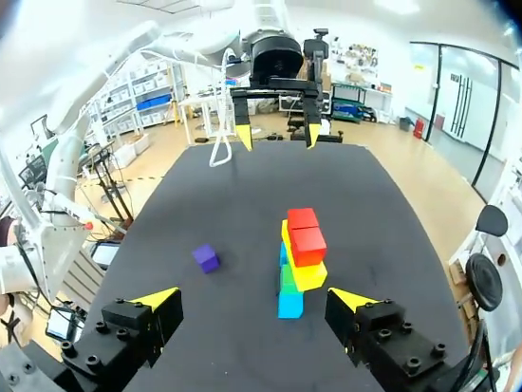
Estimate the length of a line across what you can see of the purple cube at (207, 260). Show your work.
Actual size ≈ 4.4 cm
Opposite edges: (200, 246), (213, 270)
Size in pixels = √((213 - 200)² + (270 - 246)²) = 27 px
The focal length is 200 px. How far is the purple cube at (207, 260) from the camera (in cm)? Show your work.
Depth = focal length · actual size / size in pixels = 200 · 4.4 / 27 = 32.6 cm
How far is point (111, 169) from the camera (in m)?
2.271
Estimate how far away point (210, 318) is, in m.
0.256
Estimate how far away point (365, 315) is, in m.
0.062
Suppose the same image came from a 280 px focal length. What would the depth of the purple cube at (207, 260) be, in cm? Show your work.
Depth = focal length · actual size / size in pixels = 280 · 4.4 / 27 = 45.6 cm
